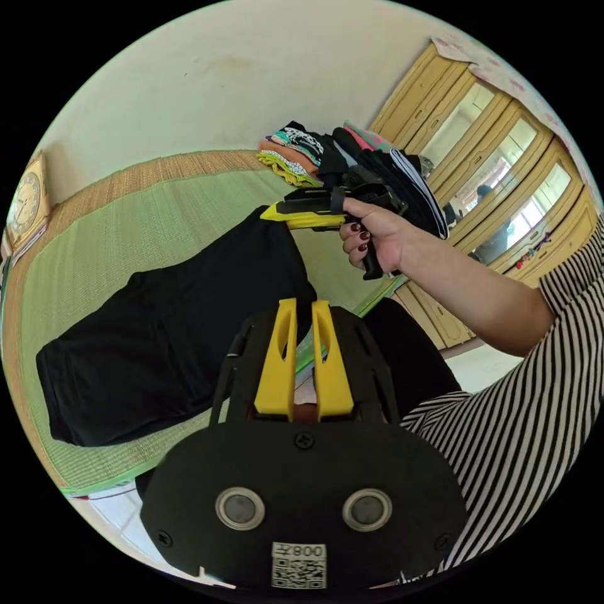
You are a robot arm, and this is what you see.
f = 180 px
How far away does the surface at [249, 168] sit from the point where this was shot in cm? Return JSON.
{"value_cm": 65.9}
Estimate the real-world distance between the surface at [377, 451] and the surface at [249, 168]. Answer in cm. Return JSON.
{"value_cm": 97.9}
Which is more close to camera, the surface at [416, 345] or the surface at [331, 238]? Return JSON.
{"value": "surface at [416, 345]"}
